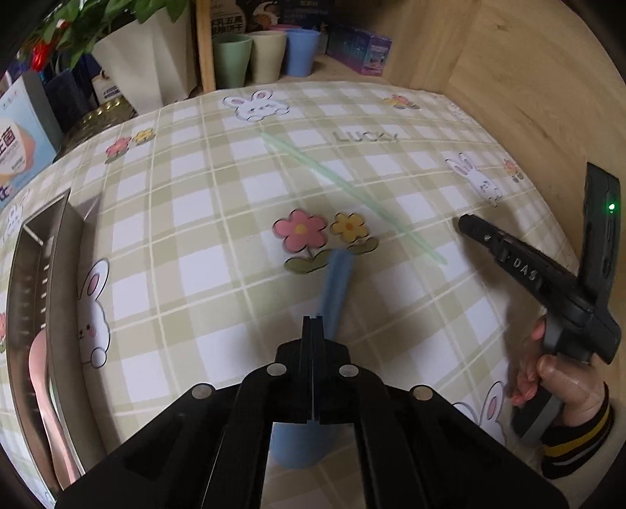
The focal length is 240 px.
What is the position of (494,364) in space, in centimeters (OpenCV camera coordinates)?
(15.9, 9.0, 15.0)

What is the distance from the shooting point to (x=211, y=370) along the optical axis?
5.11 inches

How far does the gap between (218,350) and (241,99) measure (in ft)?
1.046

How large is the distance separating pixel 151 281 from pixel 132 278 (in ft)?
0.063

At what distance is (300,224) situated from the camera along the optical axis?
0.187m

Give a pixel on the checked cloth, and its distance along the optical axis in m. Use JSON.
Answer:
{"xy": [204, 243], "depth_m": 0.169}

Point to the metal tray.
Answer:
(35, 298)

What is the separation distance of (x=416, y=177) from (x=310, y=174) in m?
0.120

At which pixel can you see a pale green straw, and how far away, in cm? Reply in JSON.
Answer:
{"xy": [352, 192], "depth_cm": 20.9}

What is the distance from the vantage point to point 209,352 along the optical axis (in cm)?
13.5

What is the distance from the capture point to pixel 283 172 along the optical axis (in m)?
0.211

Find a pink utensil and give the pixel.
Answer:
(41, 376)

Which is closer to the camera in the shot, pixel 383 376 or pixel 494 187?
pixel 383 376

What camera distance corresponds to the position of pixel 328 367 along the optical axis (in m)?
0.086

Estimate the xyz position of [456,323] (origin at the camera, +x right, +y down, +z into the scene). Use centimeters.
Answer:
(11.6, 5.0, 16.4)

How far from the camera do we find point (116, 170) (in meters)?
0.195

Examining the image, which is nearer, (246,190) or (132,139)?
(246,190)

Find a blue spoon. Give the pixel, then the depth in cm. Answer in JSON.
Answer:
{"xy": [339, 286], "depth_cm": 16.3}

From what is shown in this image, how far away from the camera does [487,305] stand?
0.574 ft

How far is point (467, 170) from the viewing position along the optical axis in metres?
0.268

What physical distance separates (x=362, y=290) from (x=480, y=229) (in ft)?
0.392

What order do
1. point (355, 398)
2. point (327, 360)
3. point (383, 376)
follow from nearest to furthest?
point (355, 398)
point (327, 360)
point (383, 376)
